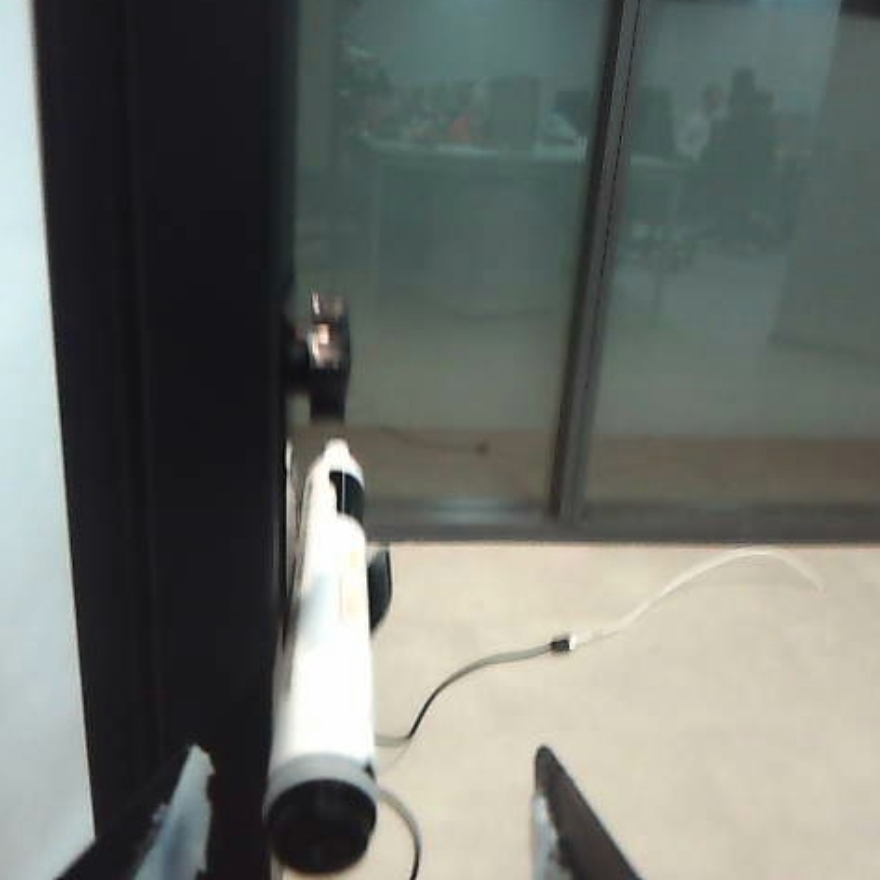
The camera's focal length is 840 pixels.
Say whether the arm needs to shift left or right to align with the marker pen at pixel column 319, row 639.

left

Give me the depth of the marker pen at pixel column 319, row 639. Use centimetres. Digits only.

14.3

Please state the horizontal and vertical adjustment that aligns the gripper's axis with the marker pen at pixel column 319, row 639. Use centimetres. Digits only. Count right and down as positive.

[-1.4, 2.3]

